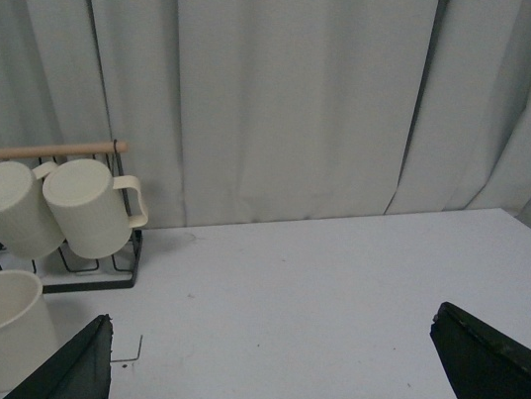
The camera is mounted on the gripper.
Input: Determine whether the cup at 82,194 is narrower than 60 mm.
Output: no
